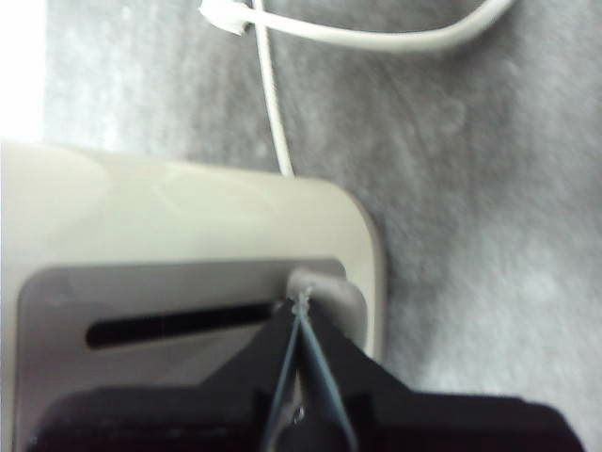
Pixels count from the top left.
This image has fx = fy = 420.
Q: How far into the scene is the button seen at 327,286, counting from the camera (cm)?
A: 14.9 centimeters
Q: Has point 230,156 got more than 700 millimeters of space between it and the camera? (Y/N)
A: N
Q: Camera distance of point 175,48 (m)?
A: 0.396 meters
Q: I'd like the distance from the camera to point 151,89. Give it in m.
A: 0.436 meters
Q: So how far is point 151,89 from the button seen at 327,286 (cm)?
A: 36.9 centimeters
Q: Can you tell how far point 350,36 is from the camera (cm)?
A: 20.9 centimeters
